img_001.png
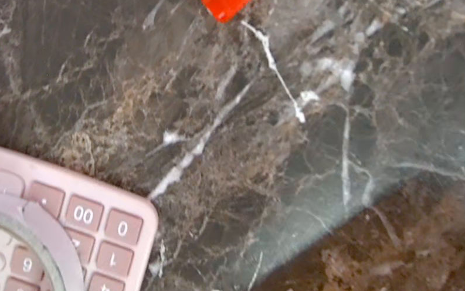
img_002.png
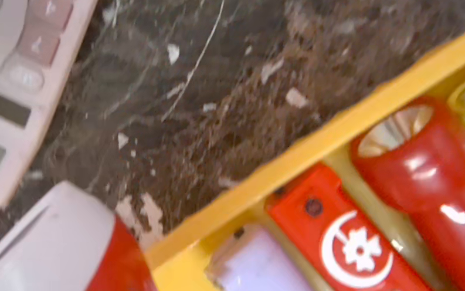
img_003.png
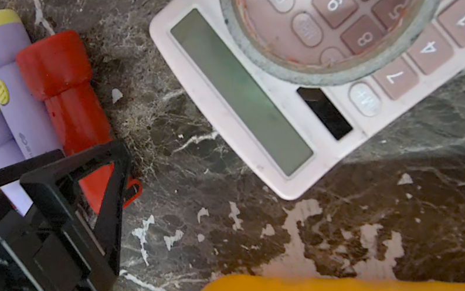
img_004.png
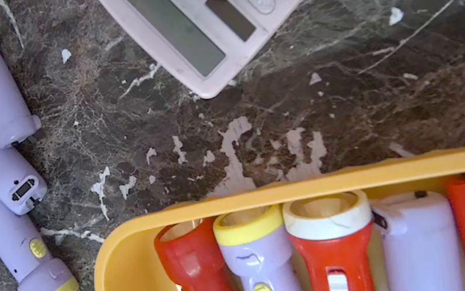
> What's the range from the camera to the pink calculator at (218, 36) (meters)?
0.265 m.
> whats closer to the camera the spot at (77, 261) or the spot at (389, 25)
The spot at (389, 25), by the look of it.
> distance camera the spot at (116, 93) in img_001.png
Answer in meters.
0.194 m from the camera.
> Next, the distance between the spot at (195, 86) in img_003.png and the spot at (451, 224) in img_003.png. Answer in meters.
0.155 m
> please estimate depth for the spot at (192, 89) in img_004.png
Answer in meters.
Approximately 0.273 m.
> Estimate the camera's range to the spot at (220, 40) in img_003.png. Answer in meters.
It's about 0.221 m away.
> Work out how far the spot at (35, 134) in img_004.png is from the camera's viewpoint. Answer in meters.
0.300 m from the camera.
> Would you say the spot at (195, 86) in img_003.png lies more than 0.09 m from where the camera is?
Yes
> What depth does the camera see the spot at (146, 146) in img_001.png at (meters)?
The depth is 0.202 m.
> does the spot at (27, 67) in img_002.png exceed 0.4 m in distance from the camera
No
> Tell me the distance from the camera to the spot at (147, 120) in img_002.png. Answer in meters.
0.202 m.
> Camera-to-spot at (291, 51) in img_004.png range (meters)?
That's 0.263 m.
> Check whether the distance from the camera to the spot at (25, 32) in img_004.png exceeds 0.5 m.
No
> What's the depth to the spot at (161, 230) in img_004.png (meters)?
About 0.279 m from the camera.
